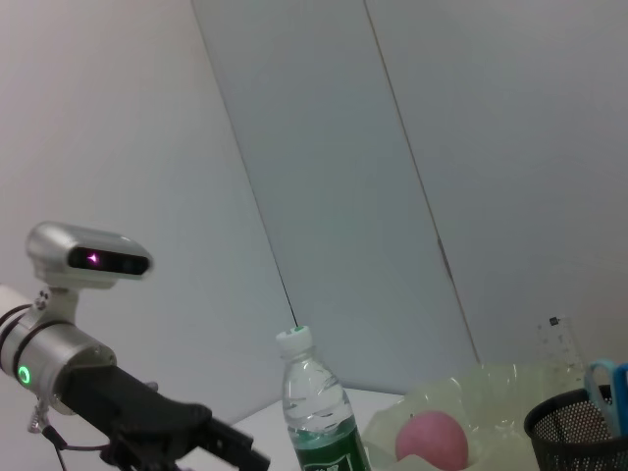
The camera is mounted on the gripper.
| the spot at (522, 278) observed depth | 602 millimetres. |
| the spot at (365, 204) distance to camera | 777 millimetres. |
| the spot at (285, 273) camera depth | 1012 millimetres. |
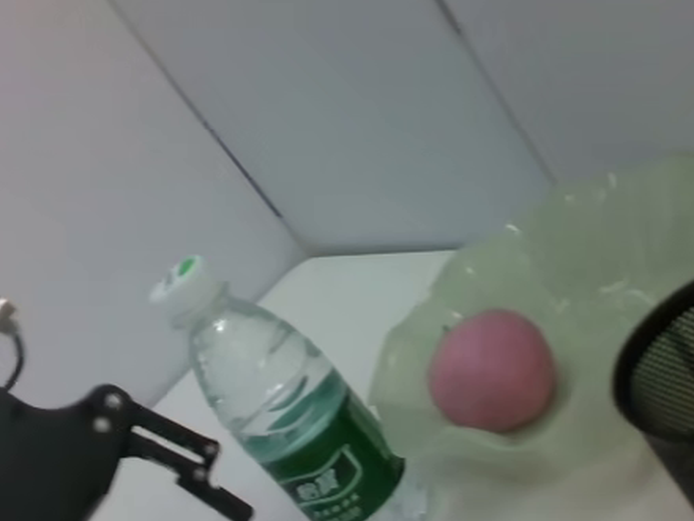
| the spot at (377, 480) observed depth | 465 millimetres. |
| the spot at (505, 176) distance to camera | 633 millimetres. |
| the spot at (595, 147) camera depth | 549 millimetres. |
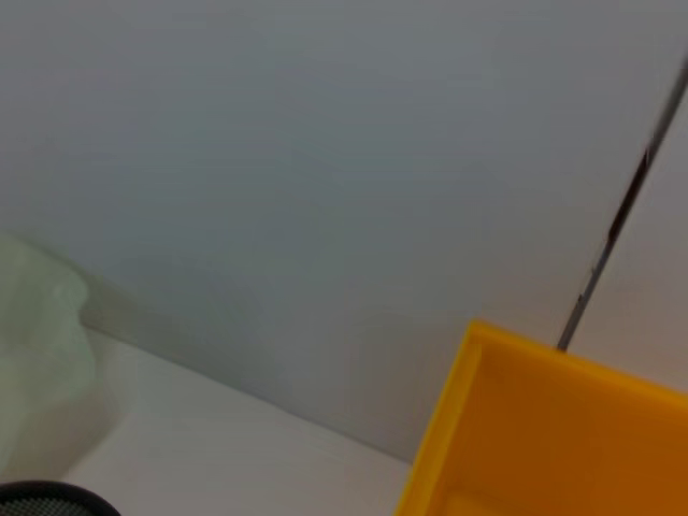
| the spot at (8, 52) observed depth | 325 millimetres. |
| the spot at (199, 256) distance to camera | 346 millimetres. |
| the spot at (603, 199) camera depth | 240 millimetres. |
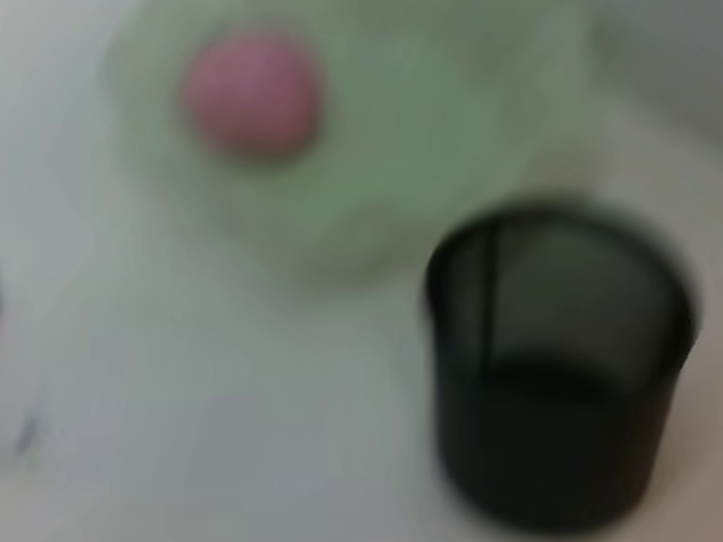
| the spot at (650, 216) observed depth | 484 millimetres. |
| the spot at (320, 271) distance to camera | 474 millimetres. |
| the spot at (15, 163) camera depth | 523 millimetres. |
